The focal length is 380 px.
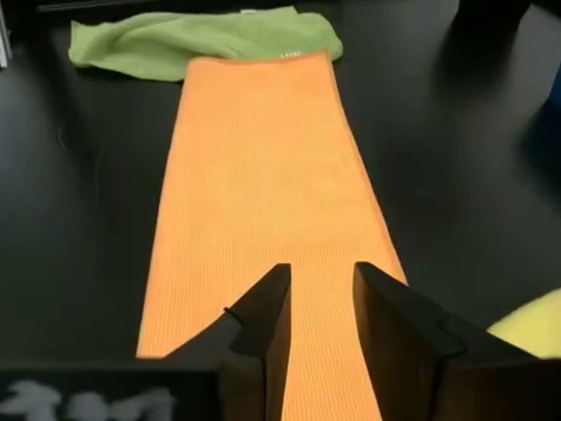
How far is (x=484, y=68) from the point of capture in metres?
0.425

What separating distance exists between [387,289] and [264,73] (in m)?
0.357

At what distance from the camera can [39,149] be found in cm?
33.2

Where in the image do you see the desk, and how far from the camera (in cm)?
(46, 211), 28.3 cm

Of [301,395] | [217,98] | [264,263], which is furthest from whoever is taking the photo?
[217,98]

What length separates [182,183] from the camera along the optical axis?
298mm

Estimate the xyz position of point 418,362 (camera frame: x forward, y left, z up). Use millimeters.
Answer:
(65, -24, -26)

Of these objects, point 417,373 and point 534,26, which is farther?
point 534,26

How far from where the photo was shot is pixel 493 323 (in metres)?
0.218

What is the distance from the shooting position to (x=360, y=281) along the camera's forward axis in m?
0.098

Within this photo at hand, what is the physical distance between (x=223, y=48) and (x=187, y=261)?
0.258 metres

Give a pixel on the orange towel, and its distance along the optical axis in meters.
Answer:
(253, 186), 0.294 meters

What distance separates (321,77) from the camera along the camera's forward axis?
398 millimetres

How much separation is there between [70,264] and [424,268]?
233mm

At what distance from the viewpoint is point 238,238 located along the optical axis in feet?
0.851

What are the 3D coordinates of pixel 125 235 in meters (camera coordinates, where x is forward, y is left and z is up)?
(0.269, 0.109, -0.017)

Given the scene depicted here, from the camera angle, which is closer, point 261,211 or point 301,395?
point 301,395

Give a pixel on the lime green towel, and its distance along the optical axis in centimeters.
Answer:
(200, 41), 41.0 centimeters

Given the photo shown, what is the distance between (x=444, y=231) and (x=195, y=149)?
20.8 cm

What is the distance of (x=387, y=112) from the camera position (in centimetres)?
36.9
